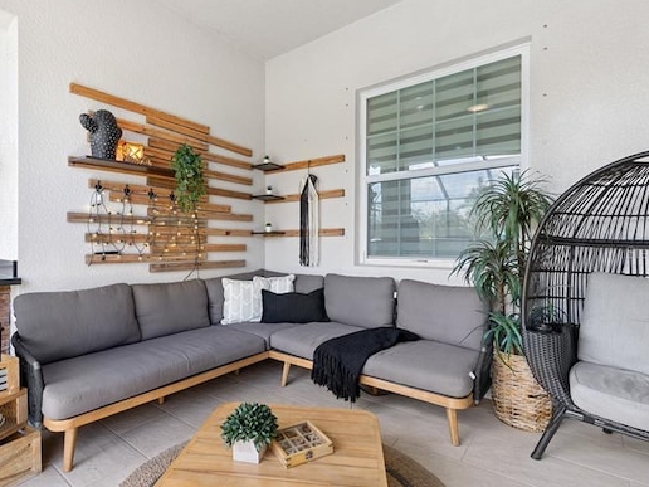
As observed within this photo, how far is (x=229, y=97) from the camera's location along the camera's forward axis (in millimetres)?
3753

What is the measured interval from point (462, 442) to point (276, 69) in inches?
153

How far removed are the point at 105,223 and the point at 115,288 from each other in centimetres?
54

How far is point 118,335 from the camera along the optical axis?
94.0 inches

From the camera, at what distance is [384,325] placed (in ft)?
9.69

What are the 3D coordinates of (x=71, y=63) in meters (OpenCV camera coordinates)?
(-1.79, -1.26, 2.50)

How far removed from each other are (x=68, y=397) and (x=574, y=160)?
3279 mm

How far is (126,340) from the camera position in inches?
96.2

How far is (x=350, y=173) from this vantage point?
355cm

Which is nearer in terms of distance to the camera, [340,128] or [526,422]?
[526,422]

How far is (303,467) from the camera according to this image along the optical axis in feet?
4.34

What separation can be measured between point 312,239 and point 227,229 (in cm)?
88

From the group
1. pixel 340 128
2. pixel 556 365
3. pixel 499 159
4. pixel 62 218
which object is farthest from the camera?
pixel 340 128

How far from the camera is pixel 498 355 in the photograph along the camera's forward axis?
2380 mm

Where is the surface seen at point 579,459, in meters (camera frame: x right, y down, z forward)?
(1.33, 1.14, 2.02)

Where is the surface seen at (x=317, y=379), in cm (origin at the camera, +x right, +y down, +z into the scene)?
(-5, 92, 248)

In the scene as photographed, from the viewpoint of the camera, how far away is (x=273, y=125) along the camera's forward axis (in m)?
4.14

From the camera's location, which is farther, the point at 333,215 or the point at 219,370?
the point at 333,215

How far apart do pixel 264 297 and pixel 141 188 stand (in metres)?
1.37

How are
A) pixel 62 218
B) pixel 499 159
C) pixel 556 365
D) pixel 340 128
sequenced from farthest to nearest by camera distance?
pixel 340 128, pixel 499 159, pixel 62 218, pixel 556 365

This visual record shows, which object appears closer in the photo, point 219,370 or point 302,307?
point 219,370

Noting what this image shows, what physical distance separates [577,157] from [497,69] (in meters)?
0.92

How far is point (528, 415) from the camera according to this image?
2.28 m
